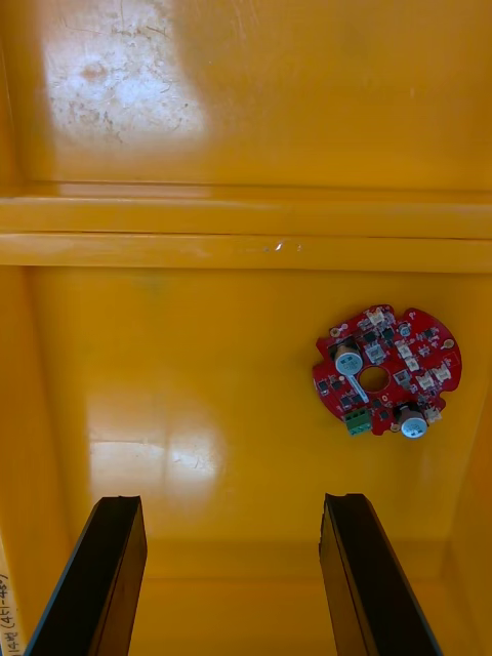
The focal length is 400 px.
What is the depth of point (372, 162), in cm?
22.7
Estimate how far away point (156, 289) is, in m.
0.25
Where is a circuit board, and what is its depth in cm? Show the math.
Location: (417, 359)
Opposite edges: (314, 383), (459, 352)
Apparent size = √((459 - 314)² + (383 - 352)²) = 148 px
Real size ≈ 9.1 cm
Depth = focal length × real size / apparent size = 400 × 9.1 / 148 = 24.6 cm
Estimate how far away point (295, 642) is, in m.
0.29
